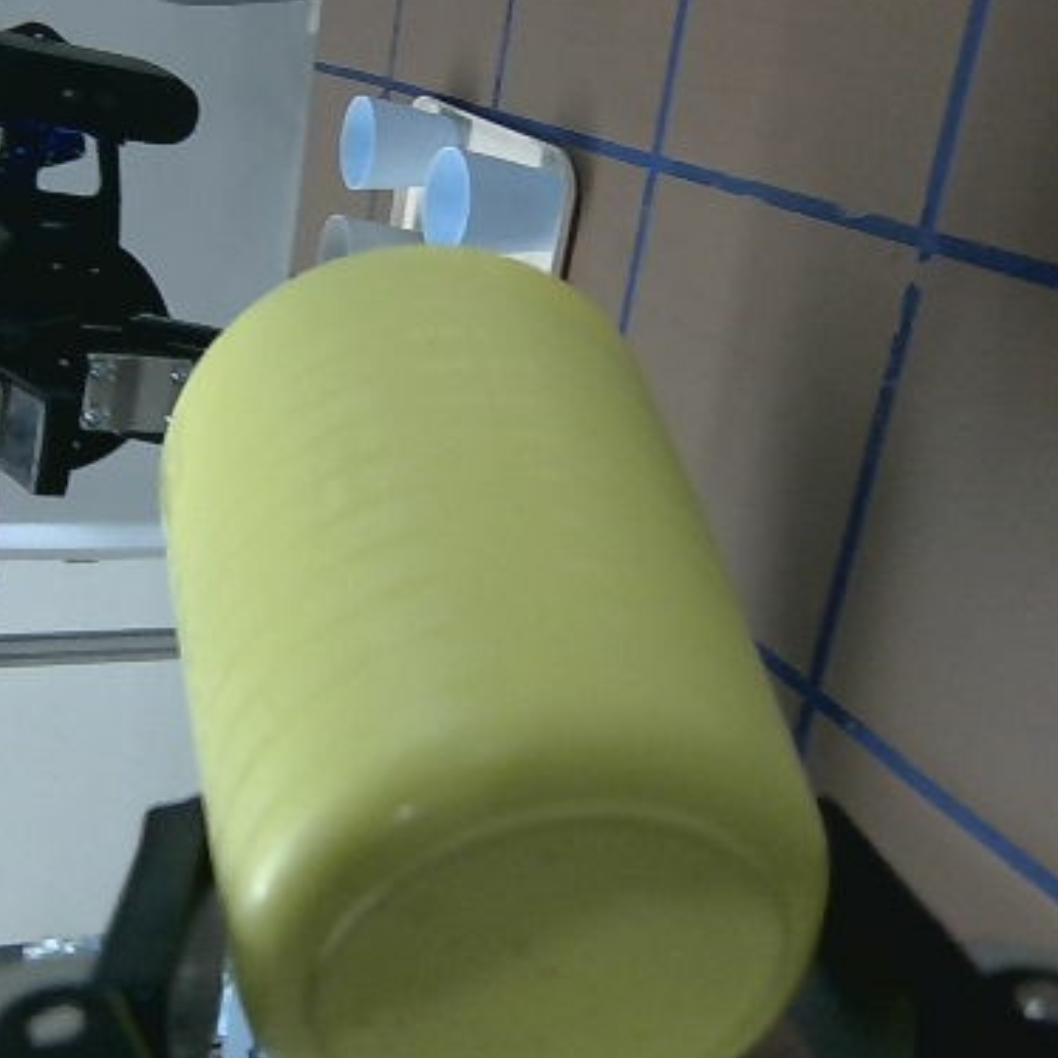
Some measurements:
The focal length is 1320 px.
- How much length does the cup at pixel x=388, y=142 have, in cm? Format: JSON
- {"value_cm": 10.2}
- Can I get the width of the cup at pixel x=388, y=142, in cm? Format: JSON
- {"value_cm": 6.8}
- depth from camera for the cup at pixel x=388, y=142
(Unit: cm) Format: JSON
- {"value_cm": 105.2}
